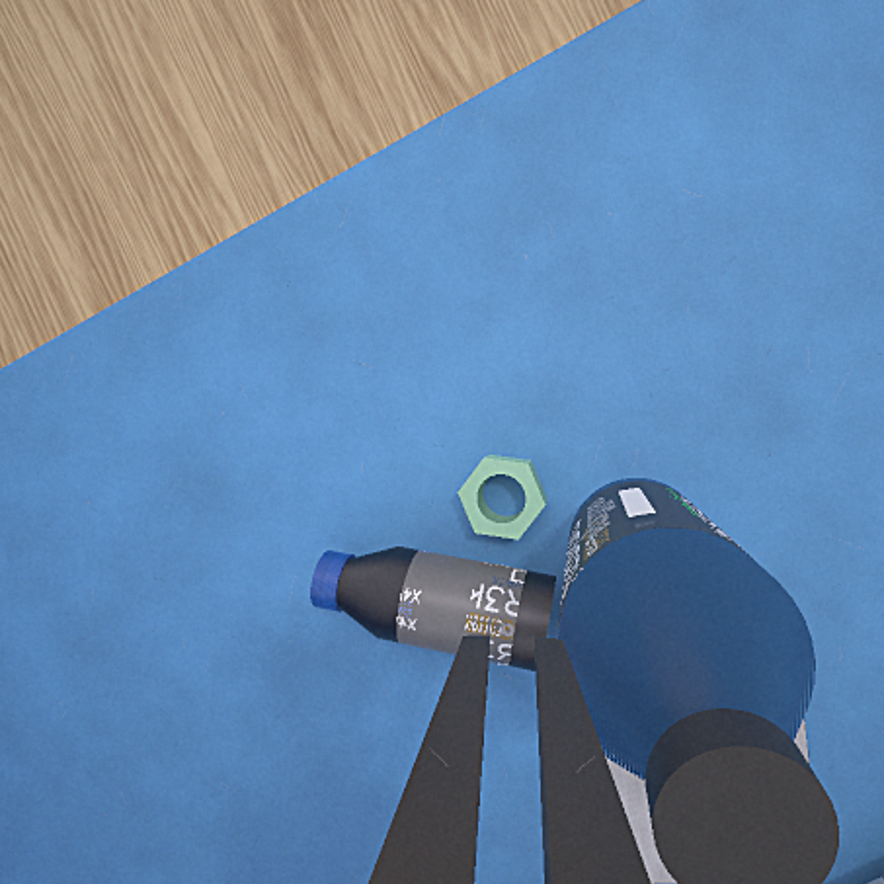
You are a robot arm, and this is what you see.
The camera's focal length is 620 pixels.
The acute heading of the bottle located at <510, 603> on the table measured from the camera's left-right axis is 8 degrees.
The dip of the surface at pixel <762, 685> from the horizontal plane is 64 degrees.
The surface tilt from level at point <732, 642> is 64 degrees.
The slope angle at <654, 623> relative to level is 64 degrees.
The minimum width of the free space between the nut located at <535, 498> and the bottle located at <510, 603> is 1.4 cm.
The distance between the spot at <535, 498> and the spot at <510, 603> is 5.3 cm.
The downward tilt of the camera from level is 76 degrees.
